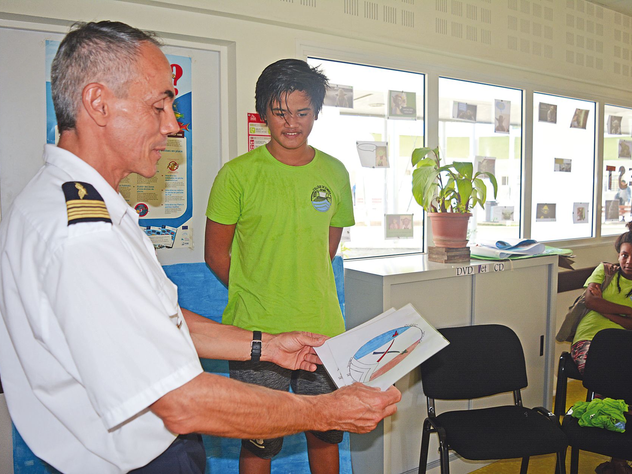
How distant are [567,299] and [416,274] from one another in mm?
2283

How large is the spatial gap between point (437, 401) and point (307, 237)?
4.04ft

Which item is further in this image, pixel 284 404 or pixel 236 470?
pixel 236 470

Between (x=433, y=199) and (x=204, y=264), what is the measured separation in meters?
1.32

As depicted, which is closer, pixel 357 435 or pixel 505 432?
pixel 505 432

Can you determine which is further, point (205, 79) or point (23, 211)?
point (205, 79)

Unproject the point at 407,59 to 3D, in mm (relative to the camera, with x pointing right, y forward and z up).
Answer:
(542, 2911, 1045)

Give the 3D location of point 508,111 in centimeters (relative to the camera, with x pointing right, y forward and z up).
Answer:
(139, 356, 91)

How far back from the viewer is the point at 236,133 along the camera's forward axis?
232 centimetres

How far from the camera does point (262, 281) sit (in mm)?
1845

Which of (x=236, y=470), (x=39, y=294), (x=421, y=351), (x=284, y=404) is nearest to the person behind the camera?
(x=39, y=294)

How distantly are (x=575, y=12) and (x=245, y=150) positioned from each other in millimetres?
3029

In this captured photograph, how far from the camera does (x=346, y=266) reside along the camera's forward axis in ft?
8.51

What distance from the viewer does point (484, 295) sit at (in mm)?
2718

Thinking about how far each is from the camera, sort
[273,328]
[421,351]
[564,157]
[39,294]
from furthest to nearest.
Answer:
[564,157] > [273,328] > [421,351] > [39,294]

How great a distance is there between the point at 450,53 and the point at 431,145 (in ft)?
1.86

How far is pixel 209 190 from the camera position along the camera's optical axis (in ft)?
7.73

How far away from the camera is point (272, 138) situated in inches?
75.6

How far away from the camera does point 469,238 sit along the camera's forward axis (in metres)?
3.38

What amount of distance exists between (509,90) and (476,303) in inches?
69.2

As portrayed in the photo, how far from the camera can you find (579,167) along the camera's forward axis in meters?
4.16

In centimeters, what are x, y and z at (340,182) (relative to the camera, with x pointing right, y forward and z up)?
(10, 205, 22)

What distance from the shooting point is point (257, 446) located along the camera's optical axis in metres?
1.82
